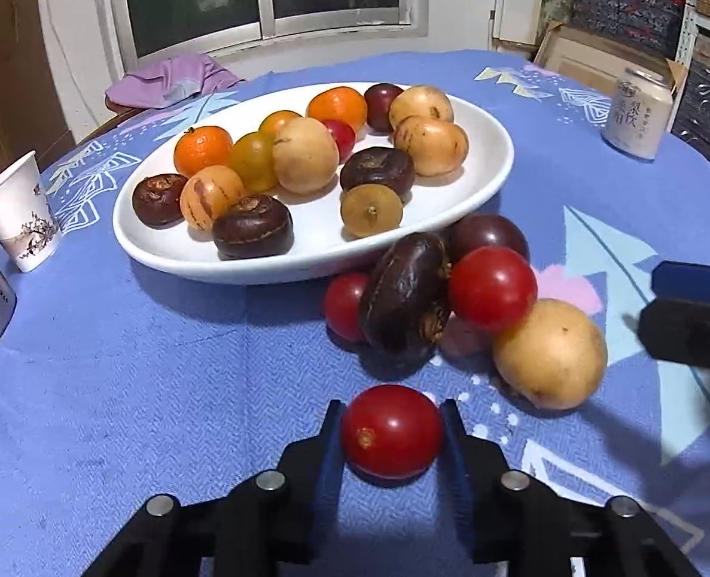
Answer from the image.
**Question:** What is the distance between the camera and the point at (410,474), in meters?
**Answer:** about 0.099 m

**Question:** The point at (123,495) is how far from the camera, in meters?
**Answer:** about 0.106 m

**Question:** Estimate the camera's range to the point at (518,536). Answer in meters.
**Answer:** about 0.055 m

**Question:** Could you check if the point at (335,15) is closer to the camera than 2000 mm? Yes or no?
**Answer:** yes

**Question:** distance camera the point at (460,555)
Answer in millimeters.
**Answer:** about 88 mm

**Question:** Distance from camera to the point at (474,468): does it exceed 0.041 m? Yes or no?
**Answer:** yes

